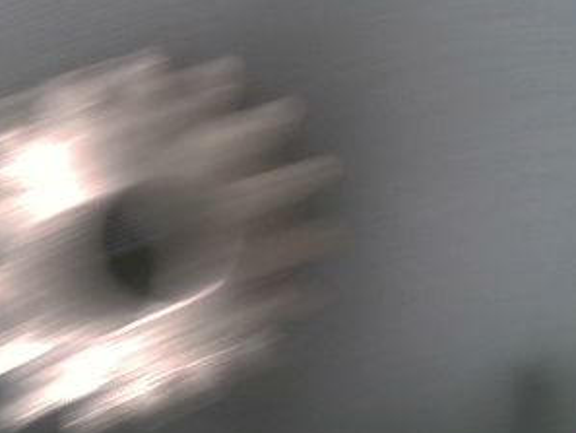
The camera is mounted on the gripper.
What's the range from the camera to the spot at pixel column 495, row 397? 5.0 in
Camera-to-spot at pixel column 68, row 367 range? 4.0 in
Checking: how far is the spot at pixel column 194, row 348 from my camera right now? 4.2 in
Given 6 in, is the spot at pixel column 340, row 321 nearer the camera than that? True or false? true
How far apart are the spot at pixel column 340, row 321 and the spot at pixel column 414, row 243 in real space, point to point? 0.6 in
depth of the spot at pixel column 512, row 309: 4.9 in
